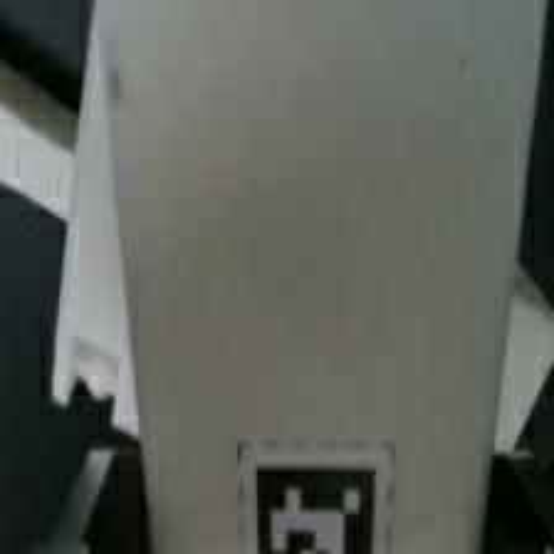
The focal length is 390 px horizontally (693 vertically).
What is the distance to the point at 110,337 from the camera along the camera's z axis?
0.10m

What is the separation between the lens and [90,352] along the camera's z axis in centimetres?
10.3

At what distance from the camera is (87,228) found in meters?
0.10

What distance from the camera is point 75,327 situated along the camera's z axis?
10.1cm

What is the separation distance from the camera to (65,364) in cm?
10.2

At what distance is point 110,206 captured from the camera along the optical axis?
9.5 cm

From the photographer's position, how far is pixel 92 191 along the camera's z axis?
94 mm

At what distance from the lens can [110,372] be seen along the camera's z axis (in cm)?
10.5

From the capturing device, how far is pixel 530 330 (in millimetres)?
101
